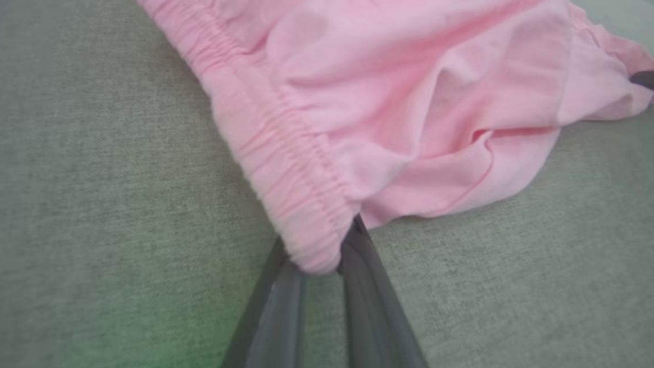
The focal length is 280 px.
I want to know how far the point at 135,343 is from the camera. A rough figure will do.
Answer:
I'd estimate 0.07 metres.
What distance separates the point at 105,20 from the camera? A rough figure will do.
Answer:
It's 0.12 metres away.
Need to know the nearer one: the point at 492,325 or the point at 60,322.
Answer:
It's the point at 60,322.
Could you estimate how far the point at 94,181 is from the camera? A rough figure will do.
Answer:
It's about 0.09 metres away.
The point at 5,23 from the point at 94,181, distance? A rough figure will do.
Answer:
Estimated: 0.11 metres.
what depth is the point at 50,58 at
A rough figure will do.
Answer:
0.11 metres or so.
Depth to the point at 5,23, please. A rough figure will do.
Answer:
About 0.11 metres.
